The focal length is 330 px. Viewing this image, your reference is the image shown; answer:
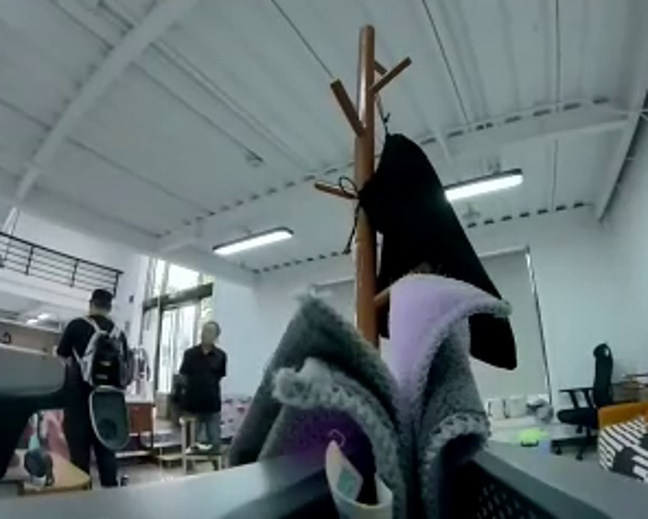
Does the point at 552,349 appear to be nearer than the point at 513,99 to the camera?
No

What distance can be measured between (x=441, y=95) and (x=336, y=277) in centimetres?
309.5

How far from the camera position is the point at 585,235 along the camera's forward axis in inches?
126.20

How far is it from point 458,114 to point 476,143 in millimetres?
272

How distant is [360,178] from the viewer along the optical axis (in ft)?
1.652

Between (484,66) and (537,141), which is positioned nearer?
(484,66)

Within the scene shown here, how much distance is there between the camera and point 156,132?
2689 millimetres

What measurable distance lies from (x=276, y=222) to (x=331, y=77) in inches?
86.77

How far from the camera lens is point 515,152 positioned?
2.582 metres

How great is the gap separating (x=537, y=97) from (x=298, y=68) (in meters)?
1.688

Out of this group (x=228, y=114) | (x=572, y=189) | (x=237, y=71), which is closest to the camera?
(x=237, y=71)

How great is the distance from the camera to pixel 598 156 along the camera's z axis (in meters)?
2.389

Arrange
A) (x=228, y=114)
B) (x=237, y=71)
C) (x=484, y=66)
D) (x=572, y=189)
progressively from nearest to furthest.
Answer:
(x=484, y=66)
(x=237, y=71)
(x=228, y=114)
(x=572, y=189)

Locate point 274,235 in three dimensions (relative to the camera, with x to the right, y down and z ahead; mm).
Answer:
(-530, -258, 3686)

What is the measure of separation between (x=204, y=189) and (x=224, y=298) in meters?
2.401

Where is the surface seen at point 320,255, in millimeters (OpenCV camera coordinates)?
(-53, -67, 5062)

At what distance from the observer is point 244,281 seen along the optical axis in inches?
203.21

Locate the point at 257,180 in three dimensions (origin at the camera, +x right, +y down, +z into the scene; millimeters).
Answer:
(-666, -765, 3341)

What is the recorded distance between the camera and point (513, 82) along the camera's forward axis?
6.166ft

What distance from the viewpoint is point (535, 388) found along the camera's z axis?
10.431ft

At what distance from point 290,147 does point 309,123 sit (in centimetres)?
35.2

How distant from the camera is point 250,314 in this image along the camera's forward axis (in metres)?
5.181
